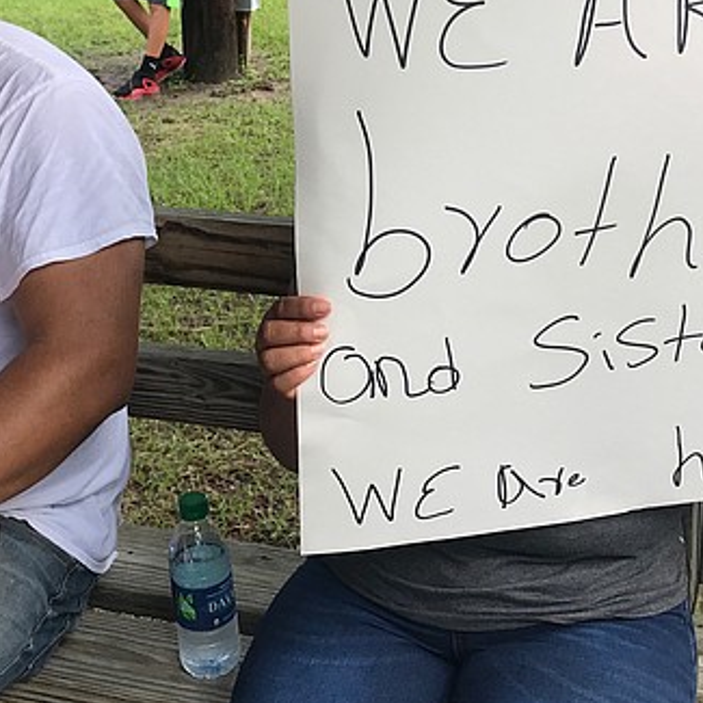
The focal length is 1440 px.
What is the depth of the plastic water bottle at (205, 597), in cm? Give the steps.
Opposite edges: (190, 490), (212, 681)
True span ≈ 27.3 cm
Span in the image = √((212 − 190)² + (681 − 490)²) = 192 px
Depth = focal length × true span / span in the image = 1440 × 27.3 / 192 = 204.8 cm
